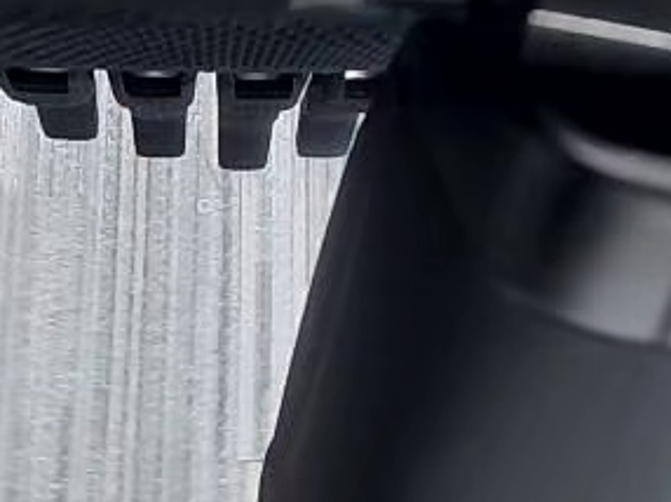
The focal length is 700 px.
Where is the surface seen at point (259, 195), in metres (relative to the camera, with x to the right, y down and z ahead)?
(-0.074, -0.052, 0.666)

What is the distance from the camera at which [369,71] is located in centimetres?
7.3

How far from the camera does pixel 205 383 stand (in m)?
0.61

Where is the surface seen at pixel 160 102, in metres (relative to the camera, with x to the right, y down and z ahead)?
(-0.028, -0.024, 0.108)

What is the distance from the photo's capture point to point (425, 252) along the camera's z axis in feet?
0.15

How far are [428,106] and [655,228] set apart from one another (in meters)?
0.01

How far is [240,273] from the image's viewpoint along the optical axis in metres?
0.65

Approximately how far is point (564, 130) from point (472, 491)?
0.076 feet

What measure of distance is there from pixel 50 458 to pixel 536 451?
1.867 feet

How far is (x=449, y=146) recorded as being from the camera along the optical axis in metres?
0.04

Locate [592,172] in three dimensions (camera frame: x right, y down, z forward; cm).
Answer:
(1.3, -0.4, 4.0)

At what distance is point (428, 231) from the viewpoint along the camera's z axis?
0.05m

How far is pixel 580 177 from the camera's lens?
4.0 centimetres

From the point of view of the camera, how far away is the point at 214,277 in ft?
2.07

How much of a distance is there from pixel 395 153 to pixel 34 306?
0.56 metres

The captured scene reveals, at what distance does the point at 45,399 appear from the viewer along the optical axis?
0.54m
